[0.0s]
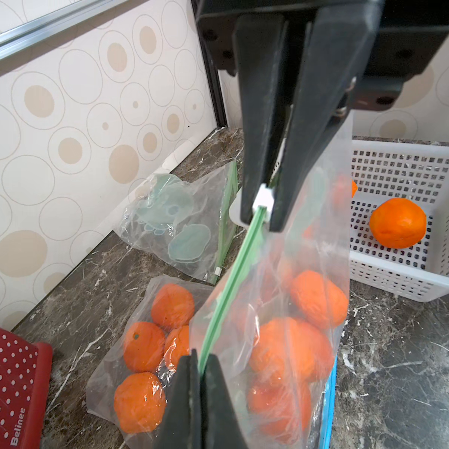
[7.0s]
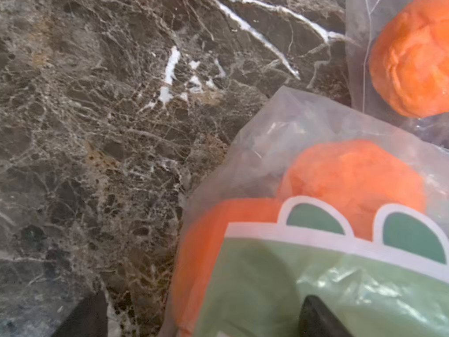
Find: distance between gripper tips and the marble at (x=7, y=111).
My estimate: 139 mm.
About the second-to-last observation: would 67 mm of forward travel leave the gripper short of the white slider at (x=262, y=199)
No
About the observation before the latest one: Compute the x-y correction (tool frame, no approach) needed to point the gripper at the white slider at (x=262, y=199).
I'd say 29 mm right and 47 mm up.
